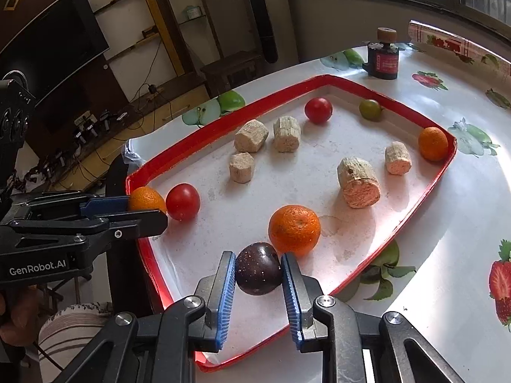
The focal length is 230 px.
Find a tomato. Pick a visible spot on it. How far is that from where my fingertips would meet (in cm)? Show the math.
Where the fingertips would meet: at (258, 262), depth: about 12.9 cm
Tomato: at (183, 200), depth: about 18.6 cm
Forward = object depth - fingertip depth = 18.6 - 12.9 = 5.7 cm
Right of the fingertips: about -6.2 cm
Down from the fingertips: about -3.5 cm
Distance = sqrt(forward^2 + right^2 + down^2) = sqrt(5.7^2 + (-6.2)^2 + (-3.5)^2) = 9.1 cm
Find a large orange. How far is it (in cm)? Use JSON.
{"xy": [143, 199], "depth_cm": 15.2}
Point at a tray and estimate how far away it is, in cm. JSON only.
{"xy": [232, 219], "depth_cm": 19.5}
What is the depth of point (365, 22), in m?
1.082
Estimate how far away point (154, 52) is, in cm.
151.7
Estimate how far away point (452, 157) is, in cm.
15.2
